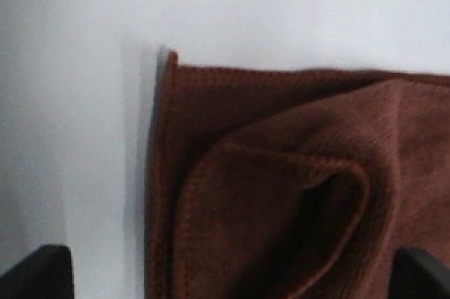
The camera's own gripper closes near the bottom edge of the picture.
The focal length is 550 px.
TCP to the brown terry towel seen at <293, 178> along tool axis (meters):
0.05
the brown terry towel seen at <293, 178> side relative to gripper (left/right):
right
